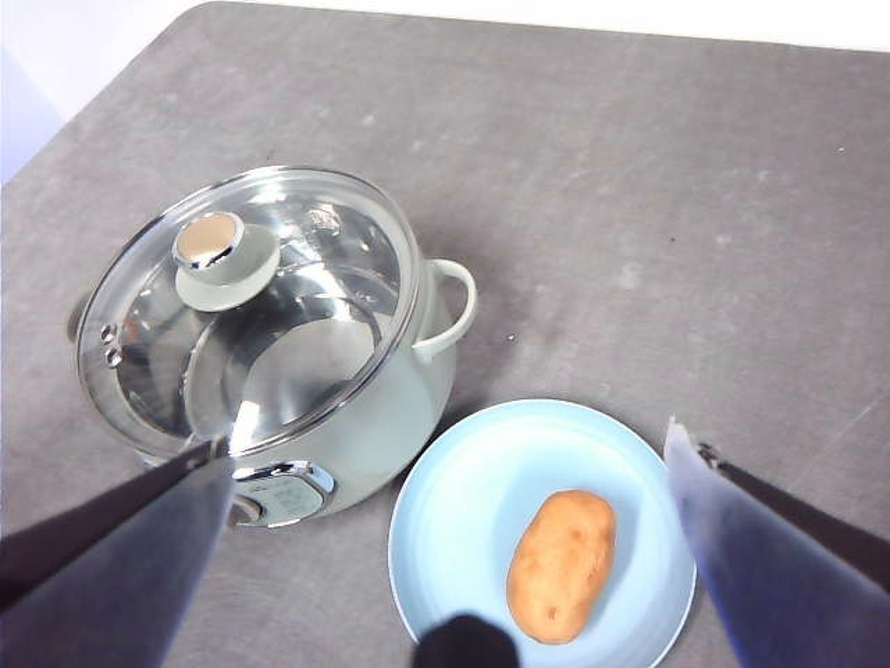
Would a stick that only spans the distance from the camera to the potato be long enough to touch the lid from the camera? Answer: no
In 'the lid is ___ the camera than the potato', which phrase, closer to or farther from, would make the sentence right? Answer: farther from
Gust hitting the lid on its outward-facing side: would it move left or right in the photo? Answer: right
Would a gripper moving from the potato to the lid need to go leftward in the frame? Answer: yes
